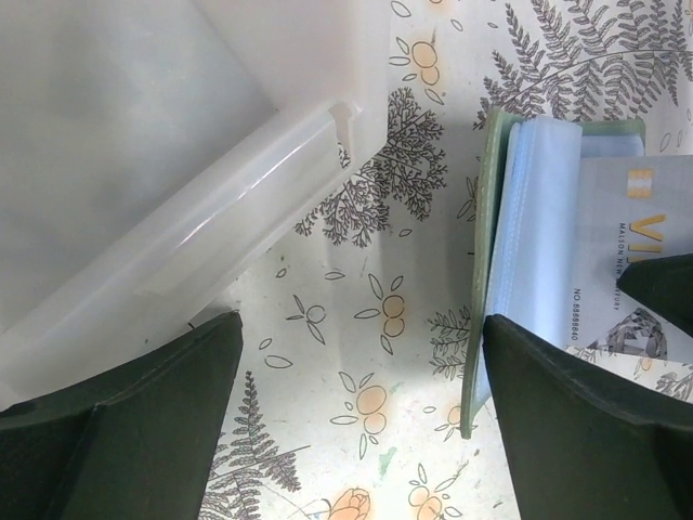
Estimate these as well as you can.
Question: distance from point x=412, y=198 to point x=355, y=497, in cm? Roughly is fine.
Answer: 12 centimeters

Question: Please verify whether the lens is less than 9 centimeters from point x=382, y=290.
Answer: no

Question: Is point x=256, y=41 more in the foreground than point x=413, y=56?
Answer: yes

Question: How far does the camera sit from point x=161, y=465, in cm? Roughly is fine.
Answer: 10 centimeters

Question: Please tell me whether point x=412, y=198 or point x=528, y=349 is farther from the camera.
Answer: point x=412, y=198

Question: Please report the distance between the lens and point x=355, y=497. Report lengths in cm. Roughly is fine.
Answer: 18 centimeters

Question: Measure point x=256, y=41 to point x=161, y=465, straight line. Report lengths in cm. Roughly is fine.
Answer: 12 centimeters

